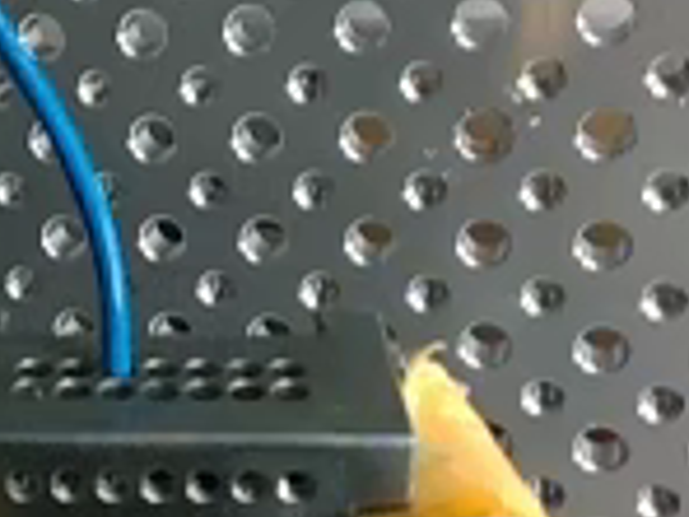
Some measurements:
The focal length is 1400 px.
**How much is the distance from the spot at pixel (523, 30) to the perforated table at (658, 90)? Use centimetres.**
Best guess: 2.4 centimetres.

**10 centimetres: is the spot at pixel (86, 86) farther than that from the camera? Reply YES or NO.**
YES.

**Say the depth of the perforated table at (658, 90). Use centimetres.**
Around 24.5 centimetres.

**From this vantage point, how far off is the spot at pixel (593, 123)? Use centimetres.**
Depth: 24.9 centimetres.

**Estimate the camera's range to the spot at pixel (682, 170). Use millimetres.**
249 millimetres or so.

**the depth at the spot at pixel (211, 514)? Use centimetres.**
Roughly 11.6 centimetres.

